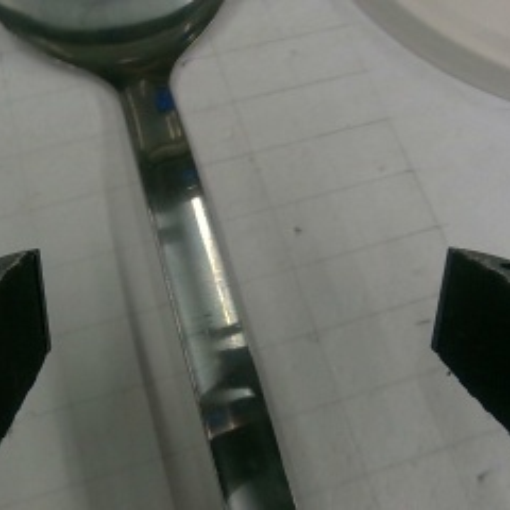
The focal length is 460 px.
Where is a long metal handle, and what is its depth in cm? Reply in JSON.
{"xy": [196, 270], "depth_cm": 13.7}
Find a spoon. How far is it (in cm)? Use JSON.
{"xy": [124, 39], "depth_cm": 15.6}
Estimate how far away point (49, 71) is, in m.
0.155
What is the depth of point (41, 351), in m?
0.095
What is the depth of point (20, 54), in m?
0.157
